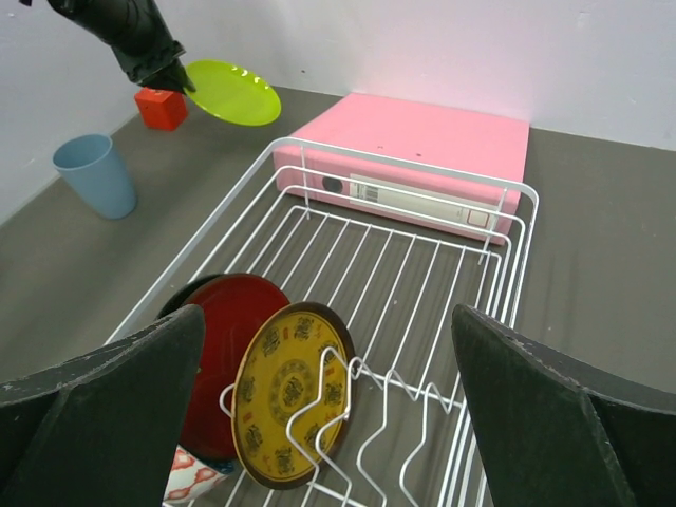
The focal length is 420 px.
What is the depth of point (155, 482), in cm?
10.8
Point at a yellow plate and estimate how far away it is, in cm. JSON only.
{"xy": [290, 394], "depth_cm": 35.0}
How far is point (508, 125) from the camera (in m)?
0.648
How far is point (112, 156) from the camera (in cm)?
54.5
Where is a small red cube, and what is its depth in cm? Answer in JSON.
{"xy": [162, 109], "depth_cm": 71.0}
